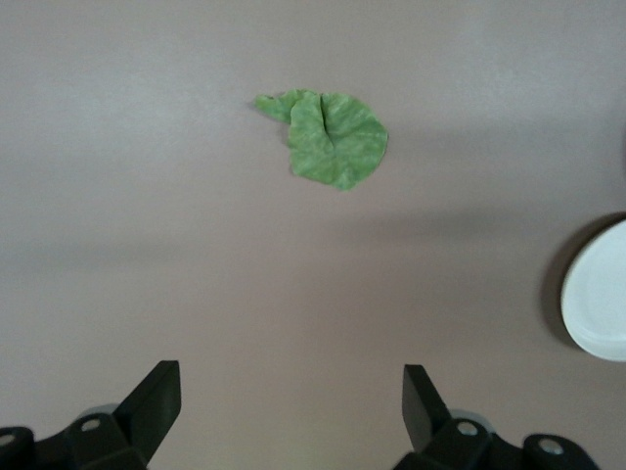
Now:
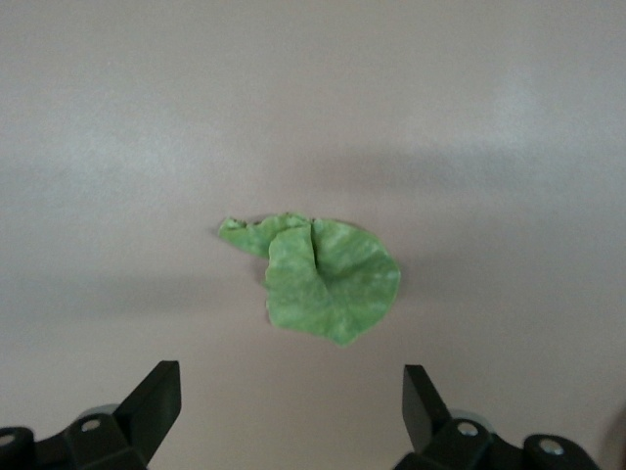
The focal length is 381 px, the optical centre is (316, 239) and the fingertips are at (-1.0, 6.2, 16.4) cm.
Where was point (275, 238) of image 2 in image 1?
[294, 105]
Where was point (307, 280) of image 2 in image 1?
[318, 136]
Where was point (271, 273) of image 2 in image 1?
[292, 132]
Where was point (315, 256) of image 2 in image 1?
[324, 120]
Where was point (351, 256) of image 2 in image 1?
[350, 120]
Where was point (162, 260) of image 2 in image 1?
[214, 128]
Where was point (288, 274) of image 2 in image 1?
[304, 132]
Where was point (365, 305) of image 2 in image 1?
[361, 158]
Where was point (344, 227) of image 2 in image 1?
[345, 96]
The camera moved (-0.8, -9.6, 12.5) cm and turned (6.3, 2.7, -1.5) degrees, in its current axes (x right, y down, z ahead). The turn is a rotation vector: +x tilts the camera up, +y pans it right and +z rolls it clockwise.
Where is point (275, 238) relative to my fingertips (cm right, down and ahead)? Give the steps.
In image 1: (294, 105)
Lens distortion: small
Without the rotation = (294, 105) rotated by (-6.3, -2.7, 1.5) degrees = (280, 149)
Shift in y = 149 - 238 = -89 px
Pixels from centre = 149 - 239 = -90 px
Depth = (focal length * move down - pixels from centre * move ahead) / shift = (381 * (-9.6) - (-90) * 12.5) / (-89) = (-3657.6 - (-1125)) / (-89) = -2532.6 / (-89) = 28.5 cm
Right of the camera = (x - centre x) * depth / focal length = (275 - 316) * 28.5 / 381 = -3.1 cm
Down from the camera = (y - centre y) * depth / focal length = (238 - 239) * 28.5 / 381 = -0.1 cm
From the fingertips = (right, down, depth) - fingertips = (-3.1, -0.1, 28.5) - (-1.0, 6.2, 16.4) = (-2.1, -6.3, 12.1) cm
Between the fingers? no
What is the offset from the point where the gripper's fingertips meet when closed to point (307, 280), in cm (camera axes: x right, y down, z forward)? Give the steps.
In image 1: (318, 136)
Lens distortion: small
Without the rotation = (318, 136) rotated by (-6.3, -2.7, 1.5) degrees = (302, 180)
Shift in y = 180 - 280 = -100 px
Pixels from centre = 180 - 239 = -59 px
Depth = (focal length * move down - pixels from centre * move ahead) / shift = (381 * (-9.6) - (-59) * 12.5) / (-100) = (-3657.6 - (-737.5)) / (-100) = -2920.1 / (-100) = 29.2 cm
Right of the camera = (x - centre x) * depth / focal length = (307 - 316) * 29.2 / 381 = -0.7 cm
Down from the camera = (y - centre y) * depth / focal length = (280 - 239) * 29.2 / 381 = 3.1 cm
From the fingertips = (right, down, depth) - fingertips = (-0.7, 3.1, 29.2) - (-1.0, 6.2, 16.4) = (0.3, -3.1, 12.8) cm
Between the fingers? no
